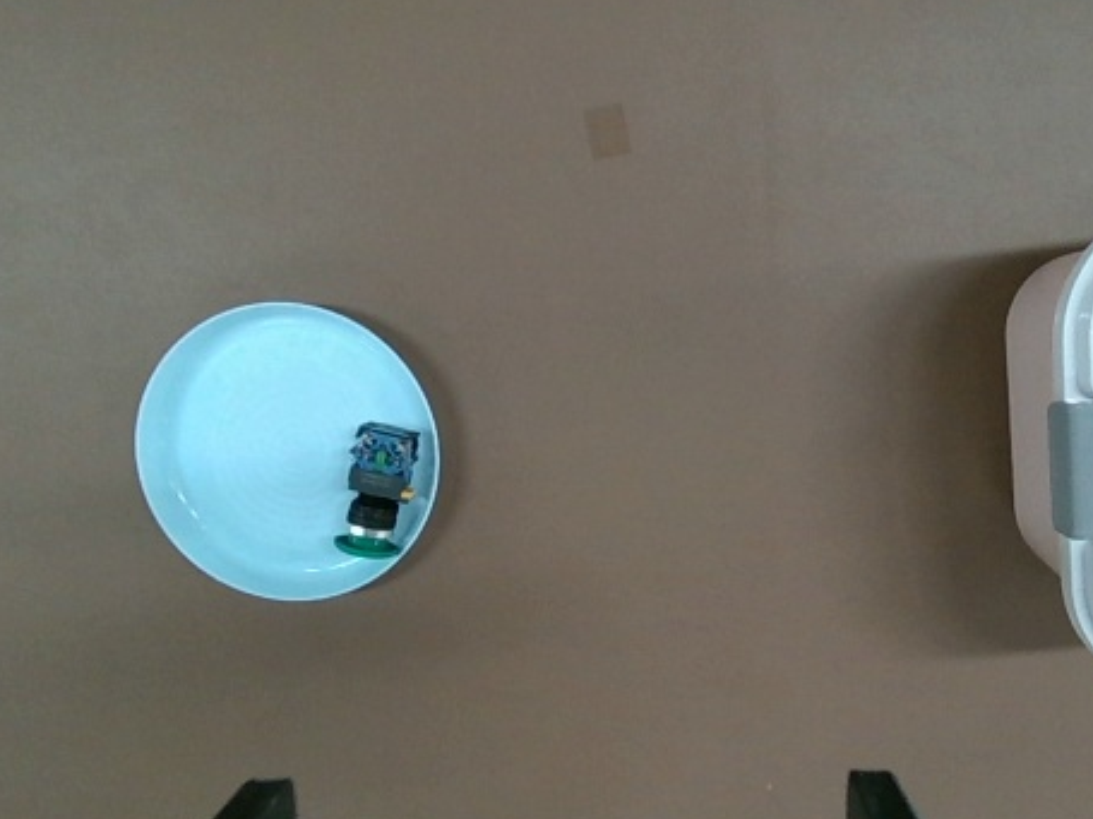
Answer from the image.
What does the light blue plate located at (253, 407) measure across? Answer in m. about 0.185 m
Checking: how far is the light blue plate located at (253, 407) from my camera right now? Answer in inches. about 22.6 in
